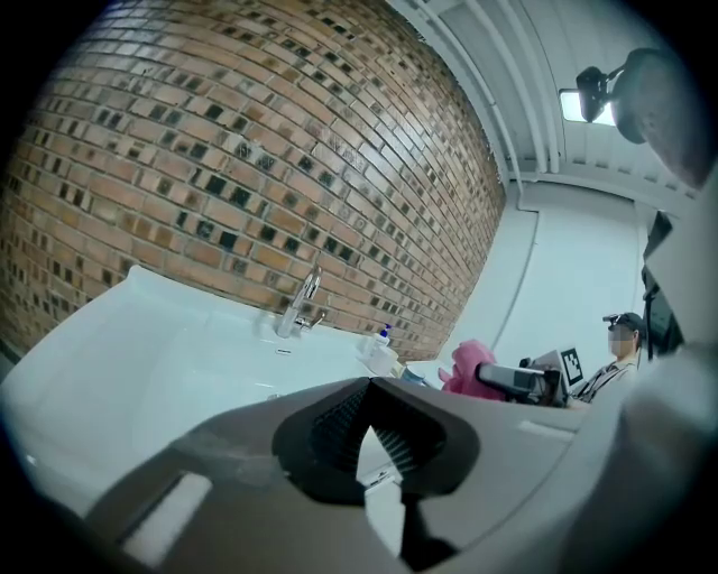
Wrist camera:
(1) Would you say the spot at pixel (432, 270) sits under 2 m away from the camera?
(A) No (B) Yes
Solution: B
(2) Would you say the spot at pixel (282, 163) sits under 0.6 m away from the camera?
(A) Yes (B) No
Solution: A
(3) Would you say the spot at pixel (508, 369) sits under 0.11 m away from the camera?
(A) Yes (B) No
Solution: B
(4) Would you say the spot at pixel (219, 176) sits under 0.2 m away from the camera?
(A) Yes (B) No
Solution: B
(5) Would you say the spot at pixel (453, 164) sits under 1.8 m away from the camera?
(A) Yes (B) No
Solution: A
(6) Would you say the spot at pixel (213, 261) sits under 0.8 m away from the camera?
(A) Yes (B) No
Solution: A
